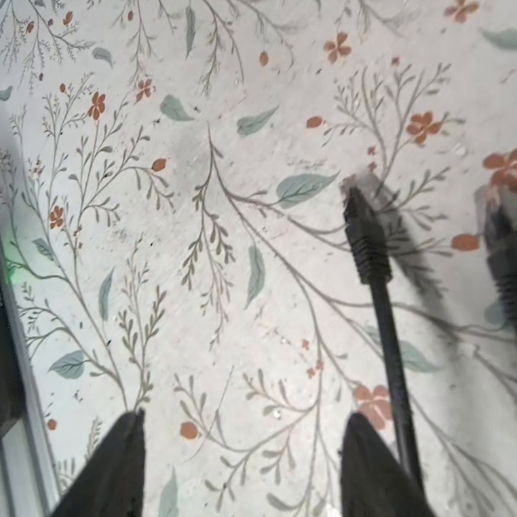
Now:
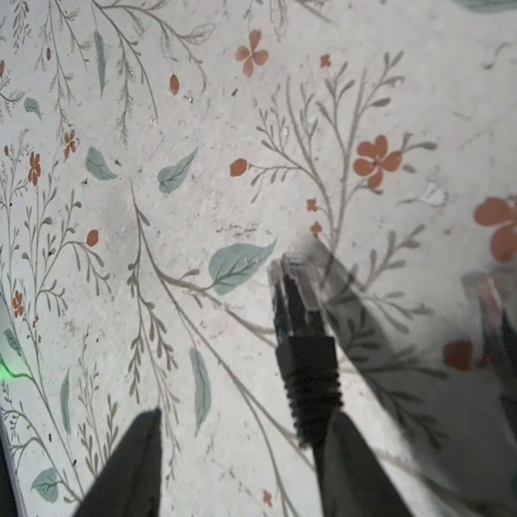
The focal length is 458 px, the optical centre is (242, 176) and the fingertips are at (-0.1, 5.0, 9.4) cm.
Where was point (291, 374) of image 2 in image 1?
[361, 238]
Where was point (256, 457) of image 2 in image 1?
[299, 318]
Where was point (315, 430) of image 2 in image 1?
[374, 269]
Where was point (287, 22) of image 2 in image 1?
[369, 32]
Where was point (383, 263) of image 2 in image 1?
[418, 189]
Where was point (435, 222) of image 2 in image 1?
[457, 165]
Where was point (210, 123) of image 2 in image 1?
[293, 90]
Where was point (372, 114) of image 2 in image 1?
[425, 98]
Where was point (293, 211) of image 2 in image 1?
[355, 154]
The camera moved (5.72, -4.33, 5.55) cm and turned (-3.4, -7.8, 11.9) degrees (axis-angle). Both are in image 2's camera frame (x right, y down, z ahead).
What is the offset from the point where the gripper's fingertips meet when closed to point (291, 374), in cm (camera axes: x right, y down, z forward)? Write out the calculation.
In image 1: (361, 238)
Lens distortion: small
Corrected for the turn = (361, 238) rotated by (3.4, 7.8, -11.9) degrees = (437, 179)
Shift in y = 179 − 374 = -195 px
Pixels from centre = 179 − 176 = 3 px
Depth = (focal length × move down − pixels from centre × move ahead) ÷ shift = (458 × (-4.33) − 3 × 5.55) ÷ (-195) = (-1983.14 − 16.65) ÷ (-195) = -1999.79 ÷ (-195) = 10.3 cm
Right of the camera ≈ 1.1 cm
Down from the camera ≈ 4.2 cm
From the fingertips = (right, down, depth) − fingertips = (1.1, 4.2, 10.3) − (-0.1, 5.0, 9.4) = (1.2, -0.8, 0.9) cm
Would the fingertips close on that exact spot? maybe
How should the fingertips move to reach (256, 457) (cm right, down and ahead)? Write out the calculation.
In image 1: (299, 318)
Lens distortion: small
Corrected for the turn = (299, 318) rotated by (3.4, 7.8, -11.9) degrees = (388, 271)
Shift in y = 271 − 457 = -186 px
Pixels from centre = 271 − 176 = 95 px
Depth = (focal length × move down − pixels from centre × move ahead) ÷ shift = (458 × (-4.33) − 95 × 5.55) ÷ (-186) = (-1983.14 − 527.25) ÷ (-186) = -2510.39 ÷ (-186) = 13.5 cm
Right of the camera ≈ 0.4 cm
Down from the camera ≈ 7.8 cm
From the fingertips = (right, down, depth) − fingertips = (0.4, 7.8, 13.5) − (-0.1, 5.0, 9.4) = (0.5, 2.8, 4.1) cm
Would the fingertips close on that exact spot? no
